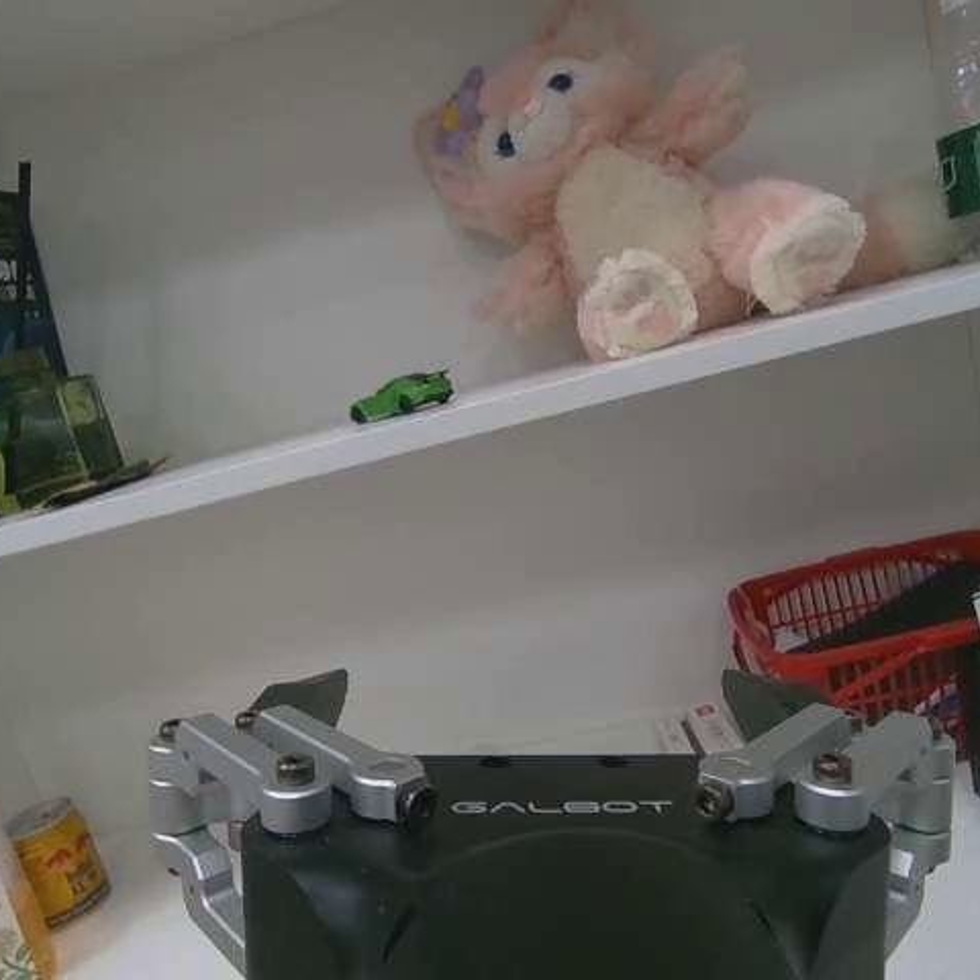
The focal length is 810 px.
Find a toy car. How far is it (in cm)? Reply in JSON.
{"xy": [401, 395], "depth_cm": 52.5}
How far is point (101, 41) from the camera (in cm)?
59.3
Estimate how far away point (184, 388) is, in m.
0.714
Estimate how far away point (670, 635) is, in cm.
73.7
